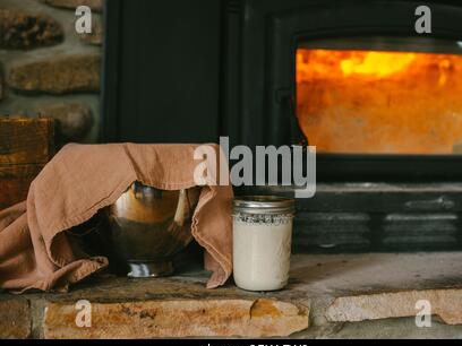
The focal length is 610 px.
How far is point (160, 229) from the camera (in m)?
1.085
